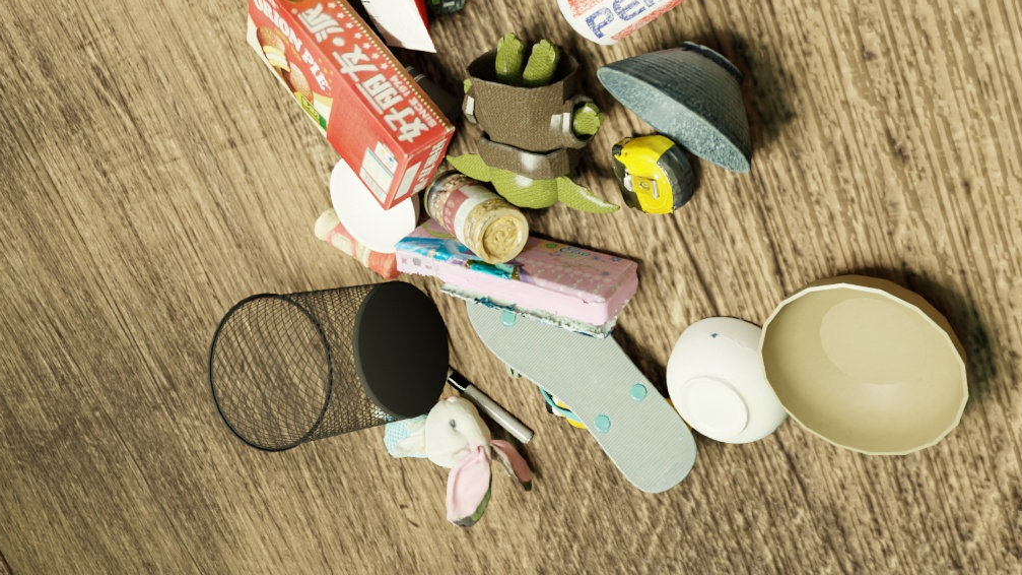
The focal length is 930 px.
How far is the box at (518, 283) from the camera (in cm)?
87.8
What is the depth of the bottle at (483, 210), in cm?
86.7
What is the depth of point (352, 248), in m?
0.994
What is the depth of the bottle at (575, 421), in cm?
90.9
